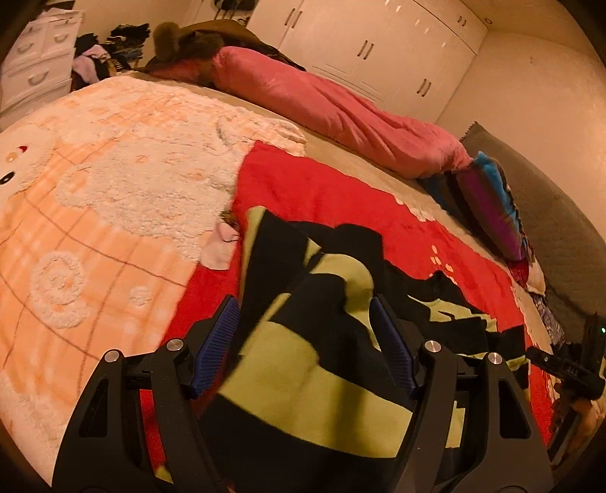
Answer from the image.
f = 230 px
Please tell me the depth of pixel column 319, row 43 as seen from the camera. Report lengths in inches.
66.4 inches

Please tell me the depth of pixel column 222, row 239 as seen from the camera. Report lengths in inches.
7.7 inches

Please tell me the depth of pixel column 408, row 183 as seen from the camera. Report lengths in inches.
28.3 inches

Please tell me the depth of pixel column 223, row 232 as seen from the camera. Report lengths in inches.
7.9 inches

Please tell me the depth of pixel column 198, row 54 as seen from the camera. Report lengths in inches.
21.4 inches

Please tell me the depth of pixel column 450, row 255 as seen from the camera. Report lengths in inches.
16.0 inches

